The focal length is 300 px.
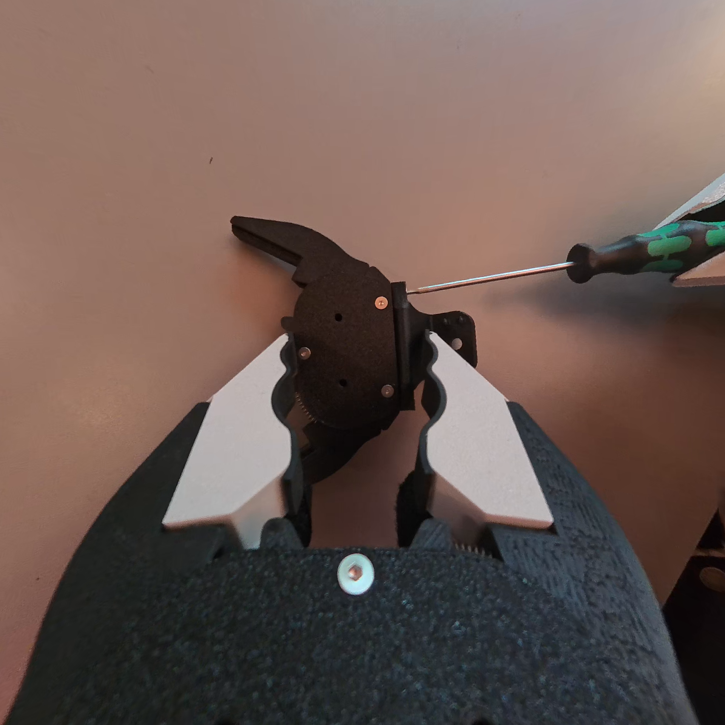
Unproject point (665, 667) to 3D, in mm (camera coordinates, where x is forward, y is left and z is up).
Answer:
(44, -43, -44)

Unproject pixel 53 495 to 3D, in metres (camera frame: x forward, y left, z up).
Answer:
(0.153, 0.155, -0.067)

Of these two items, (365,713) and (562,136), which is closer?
(365,713)

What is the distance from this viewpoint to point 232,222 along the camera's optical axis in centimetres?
14.9

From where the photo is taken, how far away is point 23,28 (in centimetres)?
15.4

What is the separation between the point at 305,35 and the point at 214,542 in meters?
0.240

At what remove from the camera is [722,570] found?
184 mm

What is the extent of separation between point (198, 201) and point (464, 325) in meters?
0.154

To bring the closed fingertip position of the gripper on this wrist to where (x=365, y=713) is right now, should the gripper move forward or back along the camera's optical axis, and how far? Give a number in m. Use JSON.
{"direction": "back", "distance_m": 0.116}

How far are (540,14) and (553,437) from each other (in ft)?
0.820

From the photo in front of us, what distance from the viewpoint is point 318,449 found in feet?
0.476

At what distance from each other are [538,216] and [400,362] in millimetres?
128

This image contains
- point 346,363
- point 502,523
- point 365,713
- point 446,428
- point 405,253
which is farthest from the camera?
point 405,253

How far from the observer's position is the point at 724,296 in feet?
0.619

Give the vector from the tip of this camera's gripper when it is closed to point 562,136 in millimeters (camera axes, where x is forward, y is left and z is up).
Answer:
(28, -118, 120)

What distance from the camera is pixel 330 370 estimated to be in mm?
141

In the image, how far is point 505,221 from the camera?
177 mm

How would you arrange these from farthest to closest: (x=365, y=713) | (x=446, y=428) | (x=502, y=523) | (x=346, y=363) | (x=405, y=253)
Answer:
(x=405, y=253)
(x=346, y=363)
(x=446, y=428)
(x=502, y=523)
(x=365, y=713)

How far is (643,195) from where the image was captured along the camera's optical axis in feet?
0.606

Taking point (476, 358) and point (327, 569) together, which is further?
point (476, 358)

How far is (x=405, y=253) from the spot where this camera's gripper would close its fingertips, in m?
0.056

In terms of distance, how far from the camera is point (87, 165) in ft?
0.512

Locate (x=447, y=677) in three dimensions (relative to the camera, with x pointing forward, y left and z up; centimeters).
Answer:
(4.0, -1.1, -4.1)

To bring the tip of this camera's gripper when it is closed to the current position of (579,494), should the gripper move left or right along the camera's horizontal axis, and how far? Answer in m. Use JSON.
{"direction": "right", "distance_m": 0.047}

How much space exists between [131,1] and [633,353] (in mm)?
338

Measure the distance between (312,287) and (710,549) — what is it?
0.925 ft
